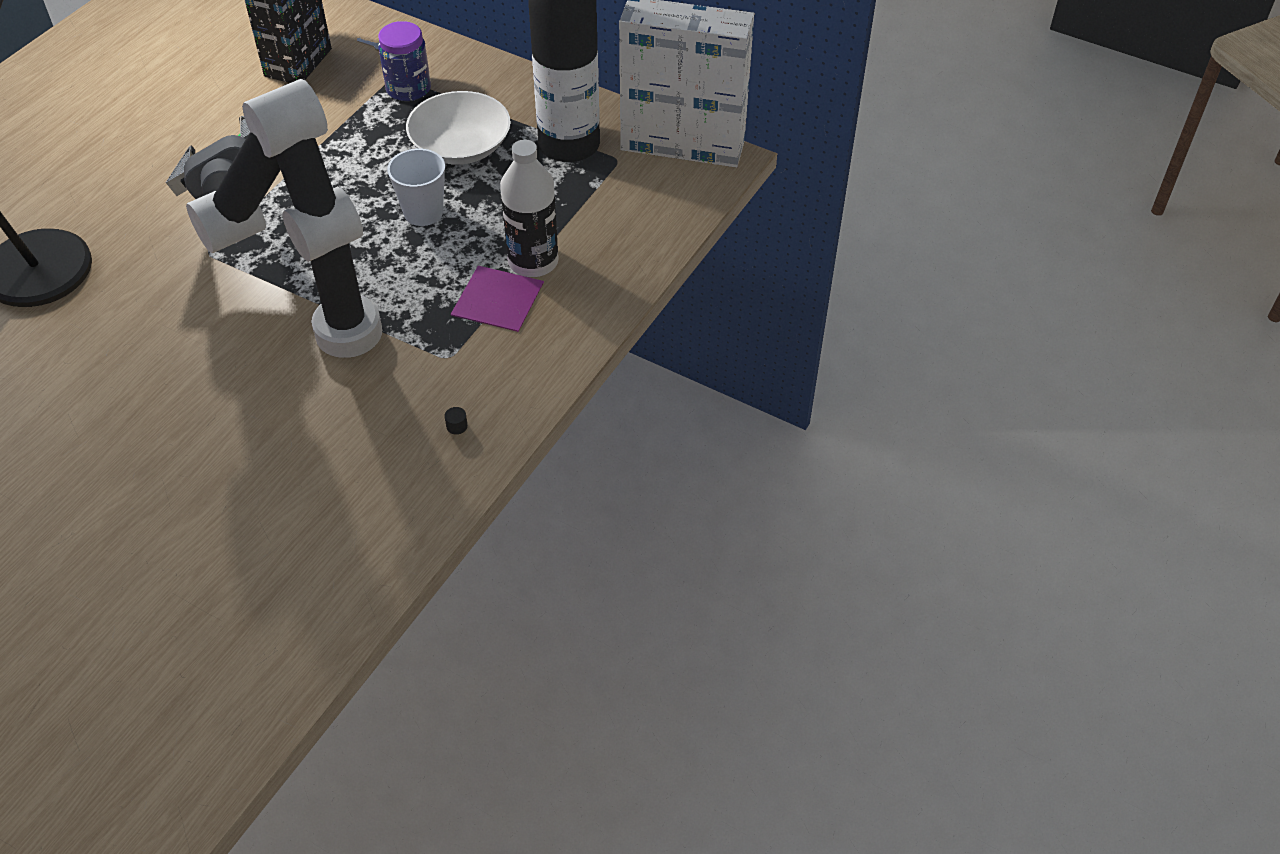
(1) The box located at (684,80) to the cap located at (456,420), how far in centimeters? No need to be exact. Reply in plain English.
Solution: Measured point to point, the box located at (684,80) and the cap located at (456,420) are 57 cm apart.
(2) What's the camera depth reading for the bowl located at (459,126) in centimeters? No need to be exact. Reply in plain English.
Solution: The bowl located at (459,126) lies at roughly 198 cm from the camera.
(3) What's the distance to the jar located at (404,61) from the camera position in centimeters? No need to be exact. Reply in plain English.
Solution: Relative to the camera, the jar located at (404,61) sits at a depth of 196 cm.
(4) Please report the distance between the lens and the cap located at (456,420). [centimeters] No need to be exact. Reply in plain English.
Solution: Measured from the camera, the cap located at (456,420) is 162 cm away.
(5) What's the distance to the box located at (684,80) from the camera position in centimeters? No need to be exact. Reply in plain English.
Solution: By my estimate, the box located at (684,80) is 183 cm from the camera.
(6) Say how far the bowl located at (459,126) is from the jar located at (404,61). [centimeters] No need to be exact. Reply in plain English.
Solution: A straight line from the bowl located at (459,126) to the jar located at (404,61) would be 12 cm long.
